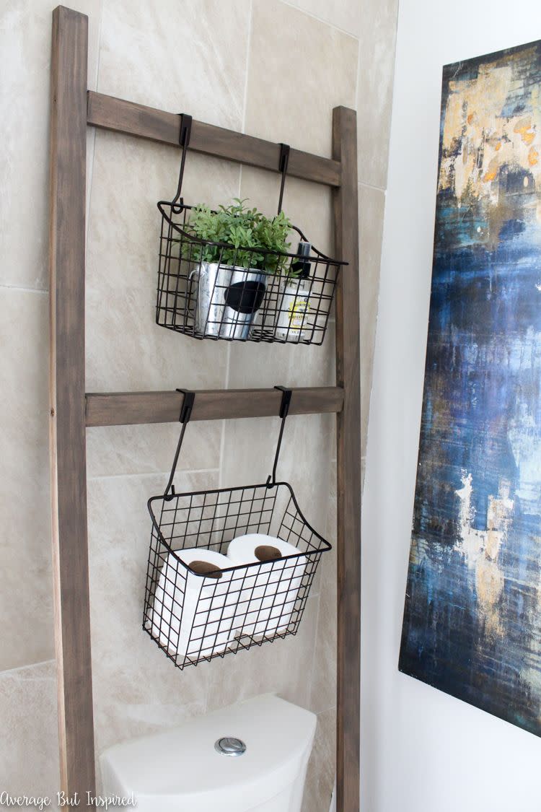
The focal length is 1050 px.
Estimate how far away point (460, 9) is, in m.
1.737
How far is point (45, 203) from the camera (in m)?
1.431
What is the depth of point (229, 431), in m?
1.701
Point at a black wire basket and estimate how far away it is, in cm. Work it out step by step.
Position in the image: (218, 585)
Edges: (167, 654), (286, 413)
Size in pixels = sqrt((286 - 167)**2 + (654 - 413)**2) = 269 px
True size ~ 41.5 cm
Depth = focal length * true size / size in pixels = 1050 * 41.5 / 269 = 162.0 cm
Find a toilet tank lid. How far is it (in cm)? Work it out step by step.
Position in the image: (214, 769)
Edges: (104, 774), (313, 735)
Size in pixels = sqrt((313 - 104)**2 + (774 - 735)**2) = 213 px
True size ~ 33.3 cm
Depth = focal length * true size / size in pixels = 1050 * 33.3 / 213 = 164.2 cm
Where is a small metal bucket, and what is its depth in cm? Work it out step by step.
Position in the image: (227, 299)
Edges: (222, 338), (231, 265)
Size in pixels = sqrt((231 - 222)**2 + (338 - 265)**2) = 74 px
True size ~ 10.2 cm
Depth = focal length * true size / size in pixels = 1050 * 10.2 / 74 = 144.7 cm
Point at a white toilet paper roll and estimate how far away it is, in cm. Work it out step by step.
Position in the image: (193, 605)
Edges: (190, 657), (195, 547)
Size in pixels = sqrt((195 - 190)**2 + (657 - 547)**2) = 110 px
True size ~ 16.2 cm
Depth = focal length * true size / size in pixels = 1050 * 16.2 / 110 = 154.6 cm
